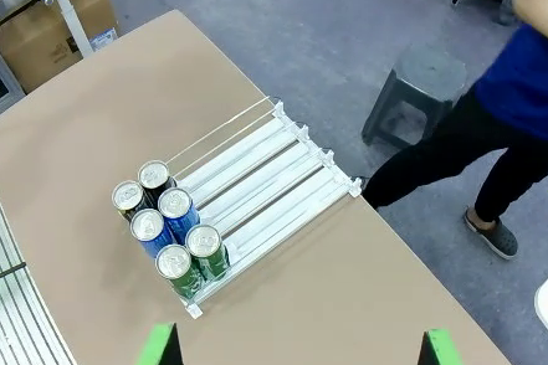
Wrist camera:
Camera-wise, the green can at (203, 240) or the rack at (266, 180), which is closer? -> green can
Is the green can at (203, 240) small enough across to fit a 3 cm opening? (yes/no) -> No
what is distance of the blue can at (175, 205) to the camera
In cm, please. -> 66.0
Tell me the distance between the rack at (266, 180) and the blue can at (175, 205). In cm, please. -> 21.9
